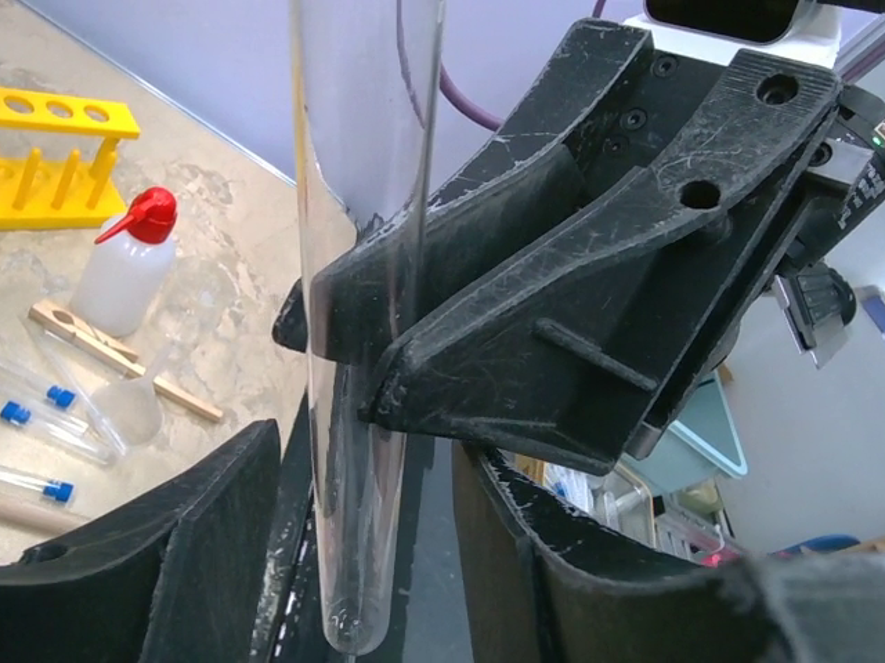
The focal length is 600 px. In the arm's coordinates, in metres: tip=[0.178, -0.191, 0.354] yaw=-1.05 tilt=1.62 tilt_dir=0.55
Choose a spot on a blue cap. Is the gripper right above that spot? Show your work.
Blue cap: pixel (57, 491)
Spot straight below the gripper: (364, 432)
Error right in the image ≈ -0.054 m
Error up in the image ≈ 0.130 m, after correcting for the viewing angle (in raw pixels, the point is below the landing spot)
Image right, in the arm's axes = (cos(yaw), sin(yaw)) = (cos(-1.05), sin(-1.05)) = (0.498, -0.867)
Image up, in the arm's axes = (-sin(yaw), cos(yaw)) = (0.867, 0.498)
Move = error right · image right + error up · image up = -0.054 · (0.498, -0.867) + 0.130 · (0.867, 0.498) = (0.086, 0.112) m
New position = tip + move = (0.178, -0.191) + (0.086, 0.112) = (0.264, -0.079) m
Length of the move = √(0.086² + 0.112²) = 0.141 m
Lined up (within 0.02 m)? 0.141 ≥ 0.02, so no
